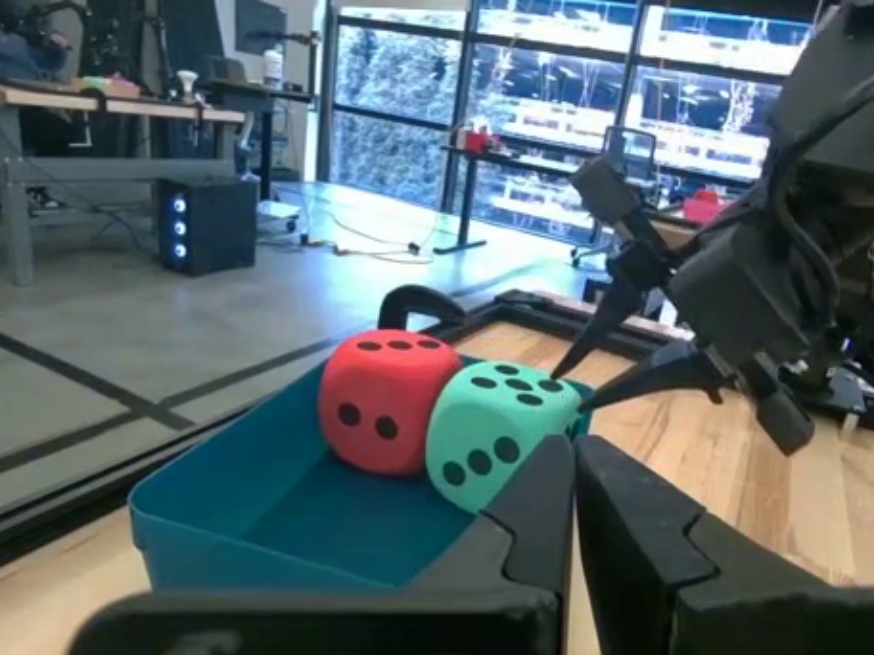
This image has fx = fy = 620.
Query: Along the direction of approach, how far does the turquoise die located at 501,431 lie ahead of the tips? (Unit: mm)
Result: 249 mm
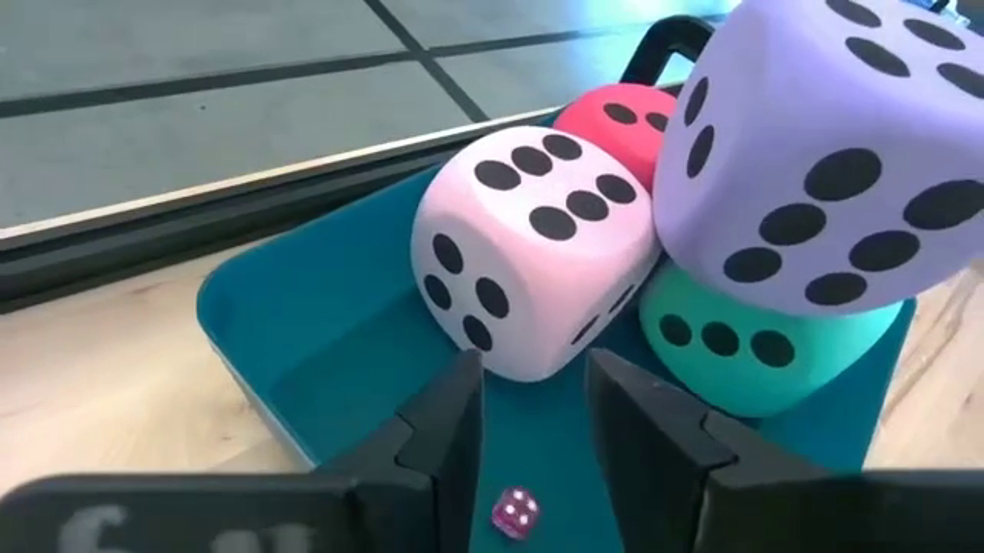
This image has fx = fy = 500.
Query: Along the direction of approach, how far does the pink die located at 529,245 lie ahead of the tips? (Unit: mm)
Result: 64 mm
